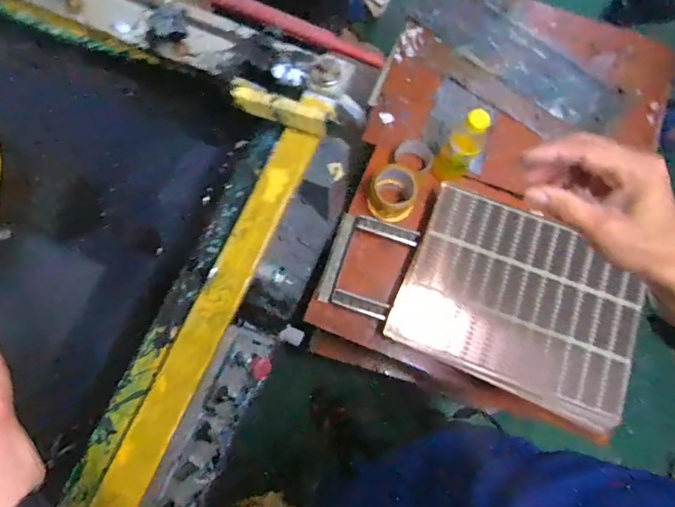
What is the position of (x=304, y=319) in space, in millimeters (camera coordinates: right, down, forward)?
(-70, 139, 946)

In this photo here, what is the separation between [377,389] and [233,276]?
2.471ft

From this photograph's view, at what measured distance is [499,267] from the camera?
91.0 cm

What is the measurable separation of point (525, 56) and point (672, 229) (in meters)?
0.919

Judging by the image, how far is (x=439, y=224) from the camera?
0.919 m

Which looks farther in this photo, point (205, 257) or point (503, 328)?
point (503, 328)

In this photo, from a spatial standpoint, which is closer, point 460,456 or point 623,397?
point 623,397

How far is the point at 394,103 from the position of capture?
106.3 cm

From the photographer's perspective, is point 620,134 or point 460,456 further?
point 620,134

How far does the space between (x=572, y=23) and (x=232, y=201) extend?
1.066m

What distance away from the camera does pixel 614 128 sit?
3.791ft

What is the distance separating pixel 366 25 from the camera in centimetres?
167.4

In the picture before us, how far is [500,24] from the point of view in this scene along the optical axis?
1.077m

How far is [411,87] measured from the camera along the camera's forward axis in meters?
1.064

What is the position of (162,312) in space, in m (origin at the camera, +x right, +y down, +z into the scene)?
(-0.200, 0.068, 0.512)

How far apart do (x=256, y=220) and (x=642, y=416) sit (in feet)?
2.694

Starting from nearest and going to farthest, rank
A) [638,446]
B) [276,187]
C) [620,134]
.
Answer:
[276,187], [638,446], [620,134]

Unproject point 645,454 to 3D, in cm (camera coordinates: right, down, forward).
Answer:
(57.2, 37.2, 83.2)

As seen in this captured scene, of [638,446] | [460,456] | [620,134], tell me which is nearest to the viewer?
[638,446]

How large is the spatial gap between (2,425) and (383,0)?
182.2cm

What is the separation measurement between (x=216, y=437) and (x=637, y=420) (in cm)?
77.0

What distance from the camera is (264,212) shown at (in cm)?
51.9

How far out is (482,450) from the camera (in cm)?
101.6
